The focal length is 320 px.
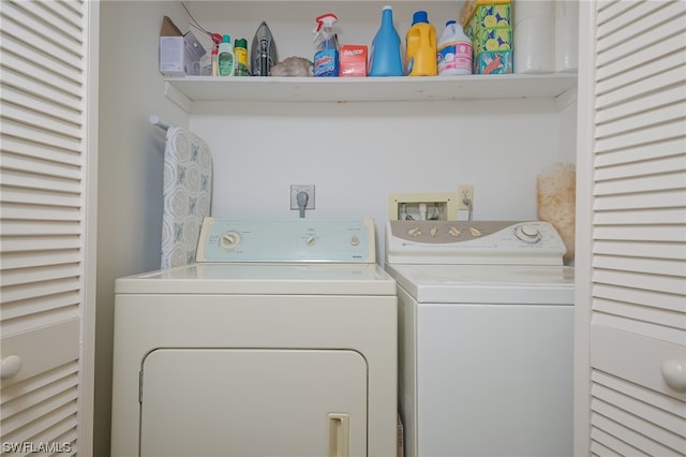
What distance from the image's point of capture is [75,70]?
0.71m

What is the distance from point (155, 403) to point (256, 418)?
269 millimetres

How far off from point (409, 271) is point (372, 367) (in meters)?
0.35

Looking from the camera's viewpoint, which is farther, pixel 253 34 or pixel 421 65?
pixel 253 34

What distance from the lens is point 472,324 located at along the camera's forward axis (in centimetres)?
78

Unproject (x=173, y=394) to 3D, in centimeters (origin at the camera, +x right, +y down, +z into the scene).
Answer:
(-45, 44, 84)

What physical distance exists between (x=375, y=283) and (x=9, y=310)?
0.76 metres

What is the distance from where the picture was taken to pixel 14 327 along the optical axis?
0.60 m

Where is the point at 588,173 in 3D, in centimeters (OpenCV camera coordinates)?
(52, -12, 68)

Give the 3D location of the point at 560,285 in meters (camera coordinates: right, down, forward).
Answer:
(0.54, 0.14, 0.80)

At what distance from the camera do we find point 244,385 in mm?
848

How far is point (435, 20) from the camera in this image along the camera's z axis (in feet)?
5.27

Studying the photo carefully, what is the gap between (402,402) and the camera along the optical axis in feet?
3.18

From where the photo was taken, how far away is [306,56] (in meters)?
1.63

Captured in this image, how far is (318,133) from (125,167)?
0.85 m

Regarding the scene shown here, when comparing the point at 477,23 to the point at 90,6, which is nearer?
the point at 90,6

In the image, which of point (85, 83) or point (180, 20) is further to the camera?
point (180, 20)

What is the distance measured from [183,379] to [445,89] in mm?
1496

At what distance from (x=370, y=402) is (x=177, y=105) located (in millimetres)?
1483

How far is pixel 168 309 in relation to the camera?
85 cm

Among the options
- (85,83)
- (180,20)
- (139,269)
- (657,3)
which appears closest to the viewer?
(657,3)

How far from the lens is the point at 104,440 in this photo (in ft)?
3.51

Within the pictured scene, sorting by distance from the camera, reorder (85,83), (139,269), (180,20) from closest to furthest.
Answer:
(85,83), (139,269), (180,20)
